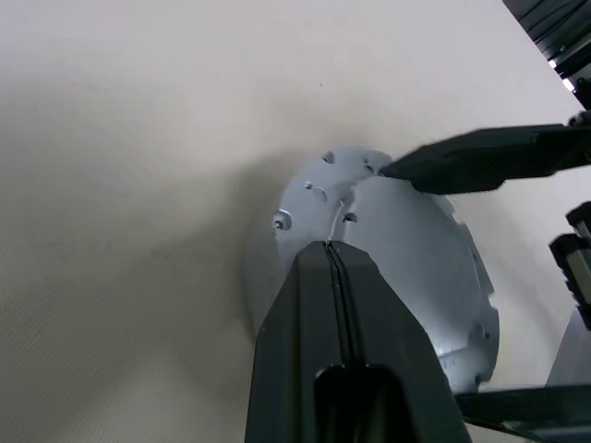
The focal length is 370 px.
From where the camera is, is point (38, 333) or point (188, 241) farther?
point (188, 241)

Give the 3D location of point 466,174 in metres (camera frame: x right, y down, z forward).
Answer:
(0.063, -0.018, 0.130)

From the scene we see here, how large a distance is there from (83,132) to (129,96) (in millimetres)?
23

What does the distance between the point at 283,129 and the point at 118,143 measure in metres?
0.068

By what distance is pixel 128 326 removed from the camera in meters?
0.099

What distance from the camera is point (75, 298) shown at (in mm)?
95

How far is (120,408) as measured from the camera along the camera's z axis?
0.297 ft

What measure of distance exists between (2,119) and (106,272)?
55 millimetres

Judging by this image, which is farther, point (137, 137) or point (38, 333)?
point (137, 137)

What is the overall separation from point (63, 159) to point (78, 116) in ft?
0.056

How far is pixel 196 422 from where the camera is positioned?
0.320 feet

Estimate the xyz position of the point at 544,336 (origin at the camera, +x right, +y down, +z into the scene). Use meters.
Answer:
(0.142, 0.065, 0.202)

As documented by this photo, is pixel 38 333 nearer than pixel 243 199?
Yes

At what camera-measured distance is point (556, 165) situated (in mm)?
129

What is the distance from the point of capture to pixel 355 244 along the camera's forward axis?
0.110 m

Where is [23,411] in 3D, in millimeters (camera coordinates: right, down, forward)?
(-62, 43, 81)

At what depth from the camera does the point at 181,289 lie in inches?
4.32

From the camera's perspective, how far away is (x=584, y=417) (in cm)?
8.4

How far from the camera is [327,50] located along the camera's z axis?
0.198m

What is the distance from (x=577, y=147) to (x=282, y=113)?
0.113m

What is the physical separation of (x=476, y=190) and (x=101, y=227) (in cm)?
13.2
